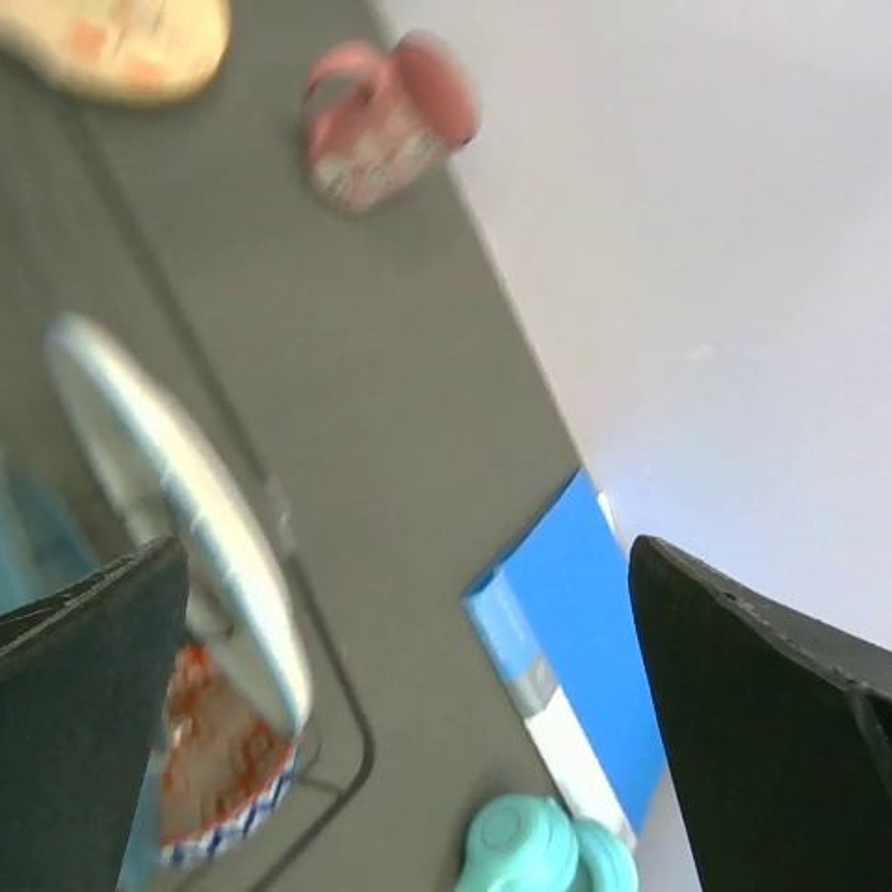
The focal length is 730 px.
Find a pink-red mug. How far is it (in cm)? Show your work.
Location: (404, 112)
Edges: (307, 155), (455, 65)
Size in pixels = √((455 - 307)² + (155 - 65)²) = 173 px
Actual size ≈ 13.3 cm
Distance from the camera = focal length × actual size / size in pixels = 730 × 13.3 / 173 = 56.1 cm
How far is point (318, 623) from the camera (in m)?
0.513
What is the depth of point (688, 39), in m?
0.570
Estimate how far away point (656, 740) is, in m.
0.768
